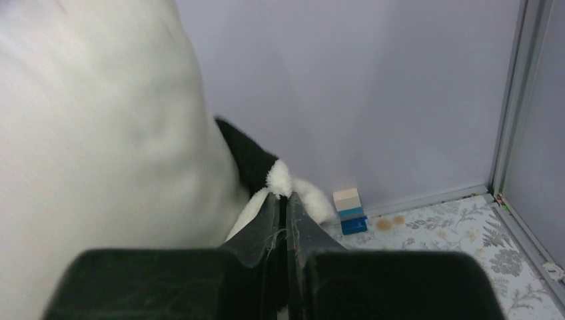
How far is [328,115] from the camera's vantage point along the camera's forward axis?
61.3 cm

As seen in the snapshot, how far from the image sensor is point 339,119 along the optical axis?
618 mm

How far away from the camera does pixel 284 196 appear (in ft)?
0.45

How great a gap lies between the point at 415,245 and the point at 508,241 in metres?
0.19

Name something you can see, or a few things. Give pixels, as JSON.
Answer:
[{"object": "pillowcase", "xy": [256, 161]}, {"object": "pillow", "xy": [100, 133]}]

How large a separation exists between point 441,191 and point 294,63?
0.53 metres

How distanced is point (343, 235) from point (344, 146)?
256mm

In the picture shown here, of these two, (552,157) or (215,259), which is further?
(552,157)

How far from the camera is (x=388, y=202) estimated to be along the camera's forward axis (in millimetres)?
794

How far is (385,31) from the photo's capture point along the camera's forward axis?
501mm

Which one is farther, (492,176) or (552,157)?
(492,176)

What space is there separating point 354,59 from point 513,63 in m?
0.29

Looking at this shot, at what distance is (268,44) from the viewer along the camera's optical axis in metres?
0.51

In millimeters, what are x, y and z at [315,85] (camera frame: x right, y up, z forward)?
(59, 154, 567)

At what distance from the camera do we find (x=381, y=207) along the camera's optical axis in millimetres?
794

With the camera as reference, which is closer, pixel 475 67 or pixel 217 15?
pixel 217 15

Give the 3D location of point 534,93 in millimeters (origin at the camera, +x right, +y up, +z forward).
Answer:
(460, 130, 525)

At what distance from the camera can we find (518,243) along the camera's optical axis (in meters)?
0.61
